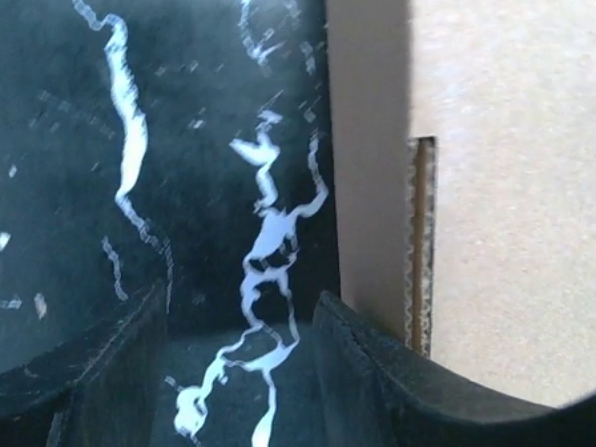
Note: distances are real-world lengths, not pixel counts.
The estimated distance from point x=288, y=121 to point x=296, y=374 is 3.4 inches.
The straight-line distance between point x=230, y=13 and point x=346, y=208 is 2.5 inches.
Seen from the camera, point x=173, y=60 lies at a depth of 5.6 inches.
The segment joining point x=173, y=60 and point x=162, y=7 has a length of 0.5 inches.
Point x=296, y=374 is at a depth of 7.2 inches.
Point x=346, y=208 sits 6.1 inches from the camera.
